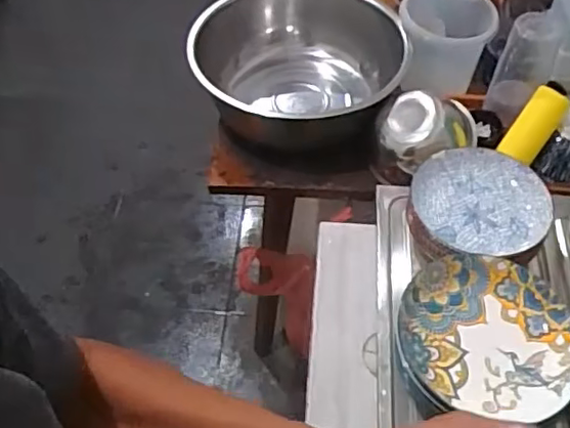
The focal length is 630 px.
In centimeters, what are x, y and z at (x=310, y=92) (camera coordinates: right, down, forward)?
(5.0, -23.5, 121.1)

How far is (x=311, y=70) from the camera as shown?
1.249m

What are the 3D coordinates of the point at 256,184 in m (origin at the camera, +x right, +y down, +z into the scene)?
(-0.049, -0.050, 1.077)

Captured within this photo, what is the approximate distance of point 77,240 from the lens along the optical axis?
1937 mm

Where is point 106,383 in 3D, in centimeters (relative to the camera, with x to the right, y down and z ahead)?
(-13.2, 12.6, 47.3)

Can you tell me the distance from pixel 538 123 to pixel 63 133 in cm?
167.7

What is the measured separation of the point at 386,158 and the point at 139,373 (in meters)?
0.660

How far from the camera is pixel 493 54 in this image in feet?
3.762

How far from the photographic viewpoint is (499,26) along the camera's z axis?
1.092m

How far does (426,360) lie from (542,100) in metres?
0.494

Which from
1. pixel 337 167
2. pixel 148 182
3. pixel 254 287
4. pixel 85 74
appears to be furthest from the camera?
pixel 85 74

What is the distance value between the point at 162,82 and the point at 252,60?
4.078 feet

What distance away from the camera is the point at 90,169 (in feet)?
6.894

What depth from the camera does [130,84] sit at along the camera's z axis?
2.346m

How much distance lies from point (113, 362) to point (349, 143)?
2.273 ft

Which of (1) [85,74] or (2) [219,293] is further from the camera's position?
(1) [85,74]

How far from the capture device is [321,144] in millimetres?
1104

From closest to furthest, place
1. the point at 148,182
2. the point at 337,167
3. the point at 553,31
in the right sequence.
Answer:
the point at 553,31
the point at 337,167
the point at 148,182

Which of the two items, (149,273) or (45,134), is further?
(45,134)

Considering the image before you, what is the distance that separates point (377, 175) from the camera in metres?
1.050

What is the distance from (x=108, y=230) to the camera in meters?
1.951

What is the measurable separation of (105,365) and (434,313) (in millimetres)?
453

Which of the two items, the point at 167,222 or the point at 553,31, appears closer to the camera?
the point at 553,31
